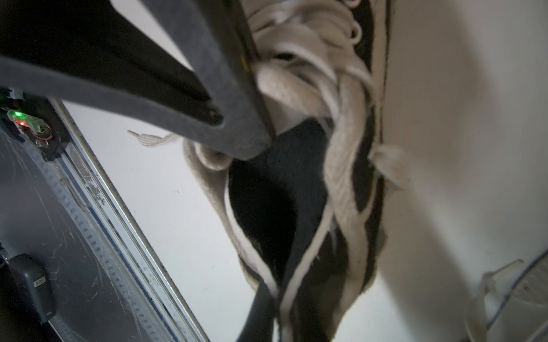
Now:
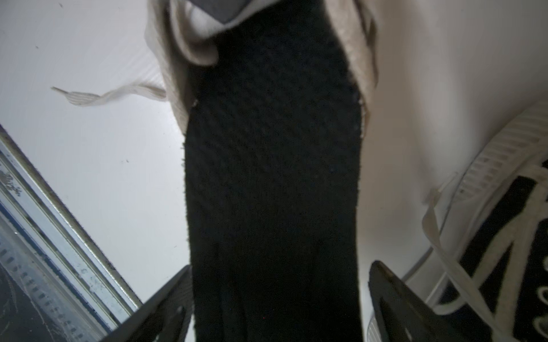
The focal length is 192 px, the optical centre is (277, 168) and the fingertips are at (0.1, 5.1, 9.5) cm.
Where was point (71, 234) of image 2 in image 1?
[137, 240]
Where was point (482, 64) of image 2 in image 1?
out of view
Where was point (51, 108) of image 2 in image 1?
[126, 144]
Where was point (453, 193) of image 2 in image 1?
[515, 283]
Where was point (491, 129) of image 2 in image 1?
out of view
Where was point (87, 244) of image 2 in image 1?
[147, 249]
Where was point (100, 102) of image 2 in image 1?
[161, 144]
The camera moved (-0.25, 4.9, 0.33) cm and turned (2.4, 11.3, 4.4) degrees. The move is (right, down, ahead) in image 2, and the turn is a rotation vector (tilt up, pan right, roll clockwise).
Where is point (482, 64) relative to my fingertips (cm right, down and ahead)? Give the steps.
In image 1: out of view, so can't triangulate
Depth ≈ 13.1 cm
Right of the camera ≈ 14.0 cm
Down from the camera ≈ -6.6 cm
Offset = (right, down, depth) - fingertips = (14.0, -6.6, 13.1) - (0.1, 5.1, 9.5) = (13.9, -11.7, 3.6) cm
Would the fingertips close on that exact spot? no
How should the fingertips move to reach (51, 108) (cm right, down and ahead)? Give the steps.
In image 1: (126, 144)
Lens distortion: small
With the camera's turn undone = (126, 144) rotated by (-2.4, -11.3, -4.4) degrees = (52, 164)
Disparity in y = 164 - 108 = 56 px
Pixels from centre = 164 - 168 = -4 px
Depth = (focal length × move down - pixels from centre × move ahead) / disparity = (192 × 4.9 - (-4) × 0.33) / 56 = (940.8 - (-1.32)) / 56 = 942.12 / 56 = 16.8 cm
Right of the camera ≈ -19.8 cm
Down from the camera ≈ -4.9 cm
Offset = (right, down, depth) - fingertips = (-19.8, -4.9, 16.8) - (0.1, 5.1, 9.5) = (-19.9, -10.0, 7.3) cm
Would the fingertips close on that exact spot? no
